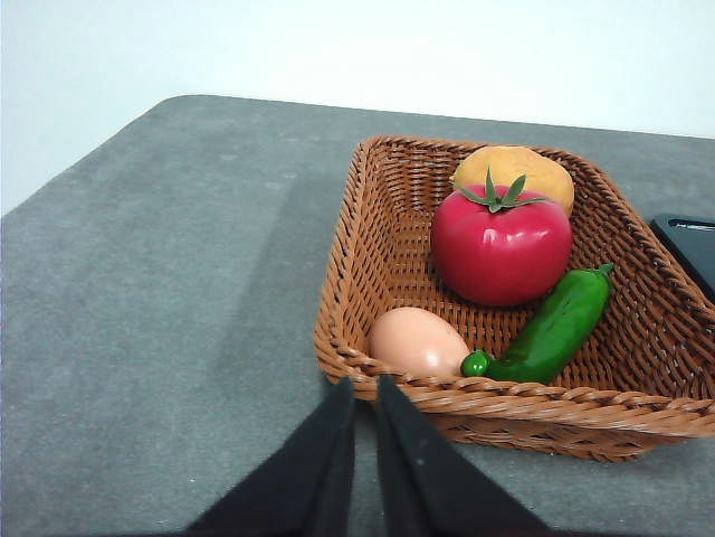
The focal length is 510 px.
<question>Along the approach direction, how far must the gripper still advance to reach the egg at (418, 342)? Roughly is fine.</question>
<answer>Around 12 centimeters.</answer>
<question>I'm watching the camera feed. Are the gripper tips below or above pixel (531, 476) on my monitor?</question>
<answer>In the camera image, the gripper tips are above pixel (531, 476).</answer>
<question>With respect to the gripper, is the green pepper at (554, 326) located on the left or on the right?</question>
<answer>Right.</answer>
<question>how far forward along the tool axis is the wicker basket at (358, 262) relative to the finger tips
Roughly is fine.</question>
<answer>Around 17 centimeters.</answer>
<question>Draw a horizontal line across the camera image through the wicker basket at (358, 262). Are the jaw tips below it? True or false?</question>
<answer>True.</answer>
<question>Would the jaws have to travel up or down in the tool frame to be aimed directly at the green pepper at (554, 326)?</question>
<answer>Shift down.</answer>
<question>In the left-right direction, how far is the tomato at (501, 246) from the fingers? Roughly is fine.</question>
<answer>8 centimeters to the right.</answer>
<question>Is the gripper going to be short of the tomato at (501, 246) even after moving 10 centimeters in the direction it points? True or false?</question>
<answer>True.</answer>
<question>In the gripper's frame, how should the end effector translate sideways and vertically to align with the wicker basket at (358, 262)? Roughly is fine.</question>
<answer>1 centimeter to the left and 3 centimeters down.</answer>
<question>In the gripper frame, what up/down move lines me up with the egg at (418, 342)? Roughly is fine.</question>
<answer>You'd move 5 centimeters down.</answer>
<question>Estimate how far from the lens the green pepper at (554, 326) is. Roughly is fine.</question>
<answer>Around 28 centimeters.</answer>
